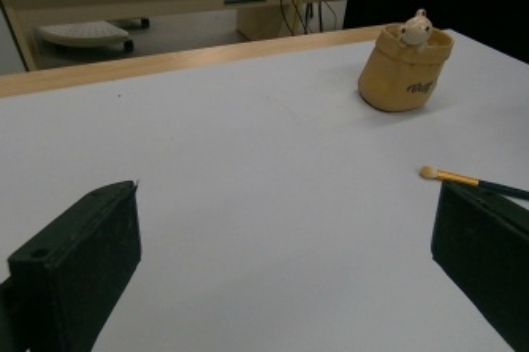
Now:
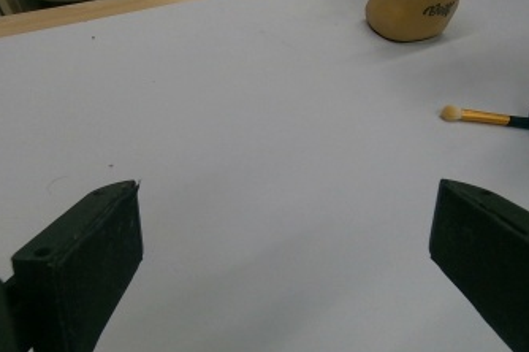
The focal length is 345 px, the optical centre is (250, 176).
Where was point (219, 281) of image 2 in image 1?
[225, 318]
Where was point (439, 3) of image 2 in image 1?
[420, 83]
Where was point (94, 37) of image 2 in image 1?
[119, 95]
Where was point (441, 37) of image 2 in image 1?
[423, 108]
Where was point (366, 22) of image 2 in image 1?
[358, 93]
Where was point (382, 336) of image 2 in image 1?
out of view
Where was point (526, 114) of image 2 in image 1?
[492, 180]
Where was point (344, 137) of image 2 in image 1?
[337, 194]
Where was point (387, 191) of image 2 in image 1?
[373, 244]
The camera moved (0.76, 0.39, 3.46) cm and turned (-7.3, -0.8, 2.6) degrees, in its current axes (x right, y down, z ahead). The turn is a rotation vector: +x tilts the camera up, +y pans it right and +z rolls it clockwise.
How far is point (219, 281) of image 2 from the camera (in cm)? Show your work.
Same point in image 1: (225, 318)
Lens distortion: small
Corrected for the turn = (225, 318) rotated by (7.3, 0.8, -2.6) degrees = (236, 270)
Disparity in x = 236 - 219 = 17 px
Pixels from centre = 236 - 250 = -14 px
Depth = (focal length · move right - pixels from centre · move ahead) / disparity = (345 · 0.76 - (-14) · 3.46) / 17 = (262.2 - (-48.44)) / 17 = 310.64 / 17 = 18.3 cm
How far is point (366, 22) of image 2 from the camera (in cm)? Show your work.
Same point in image 1: (358, 93)
Lens distortion: small
Corrected for the turn = (358, 93) rotated by (7.3, 0.8, -2.6) degrees = (363, 39)
Disparity in y = 39 - 22 = 17 px
Pixels from centre = 39 - 176 = -137 px
Depth = (focal length · move down - pixels from centre · move ahead) / disparity = (345 · 0.39 - (-137) · 3.46) / 17 = (134.55 - (-474.02)) / 17 = 608.57 / 17 = 35.8 cm
